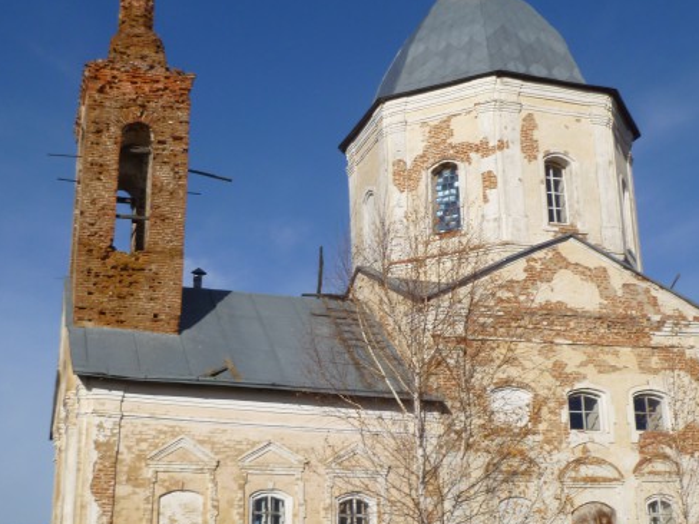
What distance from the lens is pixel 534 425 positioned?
15977 mm

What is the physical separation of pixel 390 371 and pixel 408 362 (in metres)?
3.22

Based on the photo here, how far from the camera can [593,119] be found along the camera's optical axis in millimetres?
18918

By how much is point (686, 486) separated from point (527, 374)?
3.22m

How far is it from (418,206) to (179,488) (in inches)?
275

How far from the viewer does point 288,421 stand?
15.0 m

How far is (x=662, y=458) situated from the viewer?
16.4m

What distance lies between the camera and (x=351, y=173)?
21201 mm

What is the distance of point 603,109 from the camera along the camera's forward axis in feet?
62.5

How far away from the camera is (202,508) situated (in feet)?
46.4

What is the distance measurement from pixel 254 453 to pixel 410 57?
9506 millimetres

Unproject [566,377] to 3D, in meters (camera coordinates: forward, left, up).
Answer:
(16.40, -3.68, -1.95)

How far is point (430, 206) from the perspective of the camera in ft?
58.4

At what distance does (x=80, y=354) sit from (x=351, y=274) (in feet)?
14.0

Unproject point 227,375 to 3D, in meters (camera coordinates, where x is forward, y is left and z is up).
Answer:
(14.99, 1.90, -1.76)

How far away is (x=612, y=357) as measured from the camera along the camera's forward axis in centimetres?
1675

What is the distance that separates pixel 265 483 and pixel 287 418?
1031 millimetres

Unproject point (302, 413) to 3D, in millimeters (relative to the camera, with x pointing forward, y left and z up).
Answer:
(15056, 722, -2346)
